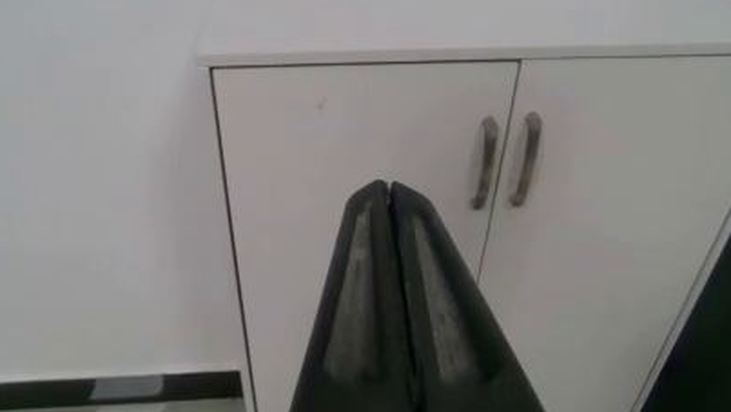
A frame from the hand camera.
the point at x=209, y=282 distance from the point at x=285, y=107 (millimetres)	471
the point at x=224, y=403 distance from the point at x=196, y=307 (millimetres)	209
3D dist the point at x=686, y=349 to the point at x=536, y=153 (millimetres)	530
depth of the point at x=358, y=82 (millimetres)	439
